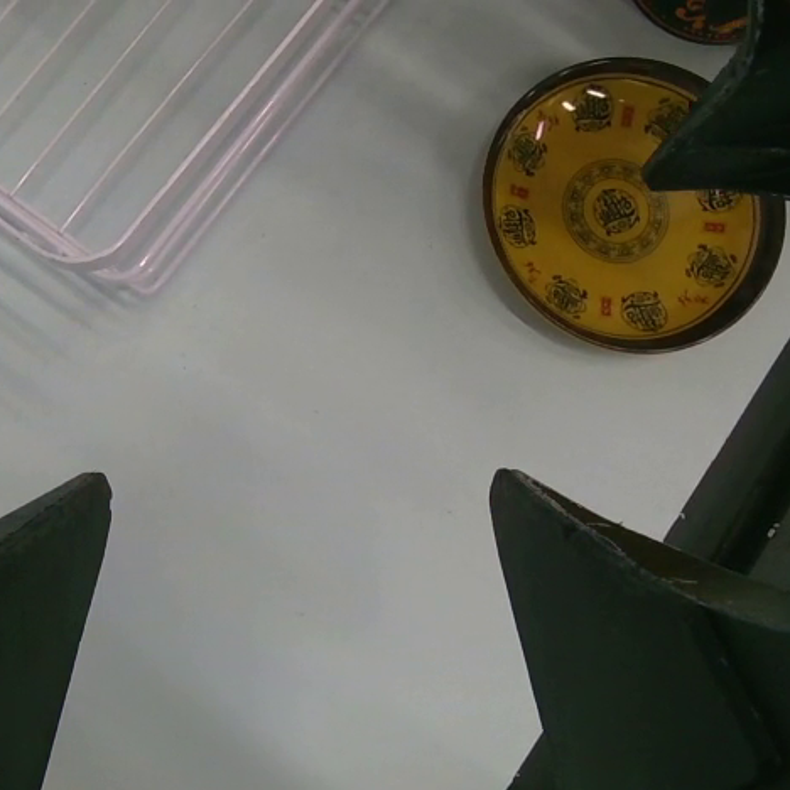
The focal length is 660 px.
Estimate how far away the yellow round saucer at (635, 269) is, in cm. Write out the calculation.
True size ≈ 15.1 cm
Opposite edges: (545, 82), (708, 336)
Size in the image = √((708 − 545)² + (336 − 82)²) = 302 px
Depth = focal length × true size / size in the image = 660 × 15.1 / 302 = 33.0 cm
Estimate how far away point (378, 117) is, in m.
0.338
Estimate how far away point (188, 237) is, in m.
0.328
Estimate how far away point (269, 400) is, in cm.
32.1
